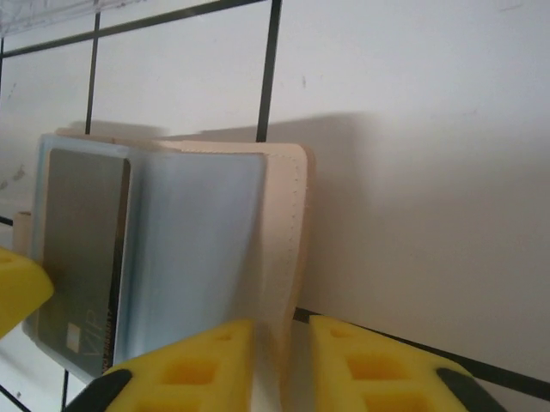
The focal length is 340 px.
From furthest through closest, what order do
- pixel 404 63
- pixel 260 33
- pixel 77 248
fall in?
1. pixel 77 248
2. pixel 260 33
3. pixel 404 63

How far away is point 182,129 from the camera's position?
12.8 cm

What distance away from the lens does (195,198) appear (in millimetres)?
108

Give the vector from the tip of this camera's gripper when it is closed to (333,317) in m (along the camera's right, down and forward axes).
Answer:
(0.015, -0.004, 0.004)

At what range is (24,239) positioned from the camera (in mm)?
164

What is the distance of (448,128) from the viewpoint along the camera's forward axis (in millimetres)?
83

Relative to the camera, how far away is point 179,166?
0.112m

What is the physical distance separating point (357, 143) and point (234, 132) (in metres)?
0.044

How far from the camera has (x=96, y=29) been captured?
158 mm

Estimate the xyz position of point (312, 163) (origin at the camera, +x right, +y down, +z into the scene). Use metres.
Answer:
(0.011, -0.013, 0.097)

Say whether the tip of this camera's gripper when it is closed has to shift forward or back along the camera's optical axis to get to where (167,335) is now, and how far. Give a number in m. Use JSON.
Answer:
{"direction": "forward", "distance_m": 0.023}

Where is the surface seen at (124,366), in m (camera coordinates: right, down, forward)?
(-0.029, 0.031, 0.066)

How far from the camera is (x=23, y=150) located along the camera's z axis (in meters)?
0.192

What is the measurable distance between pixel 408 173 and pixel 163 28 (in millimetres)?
111

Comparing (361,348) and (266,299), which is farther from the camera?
(266,299)

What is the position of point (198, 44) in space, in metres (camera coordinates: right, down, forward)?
(-0.028, -0.061, 0.125)

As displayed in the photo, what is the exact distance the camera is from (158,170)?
11.7 centimetres

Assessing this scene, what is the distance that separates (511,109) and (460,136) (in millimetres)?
12

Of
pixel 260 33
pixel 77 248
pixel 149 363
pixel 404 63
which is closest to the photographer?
pixel 149 363

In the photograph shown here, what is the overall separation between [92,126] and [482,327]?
6.68 inches

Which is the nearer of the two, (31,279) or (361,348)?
(361,348)

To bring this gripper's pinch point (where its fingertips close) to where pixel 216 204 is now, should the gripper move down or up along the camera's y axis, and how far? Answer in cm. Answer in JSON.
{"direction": "up", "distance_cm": 3.6}

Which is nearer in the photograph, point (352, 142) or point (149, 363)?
point (149, 363)

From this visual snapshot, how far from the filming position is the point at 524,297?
0.244ft

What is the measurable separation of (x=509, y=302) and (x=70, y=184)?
151mm

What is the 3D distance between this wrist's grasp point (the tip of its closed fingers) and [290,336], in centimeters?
1.1

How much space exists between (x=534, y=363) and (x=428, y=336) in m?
0.021
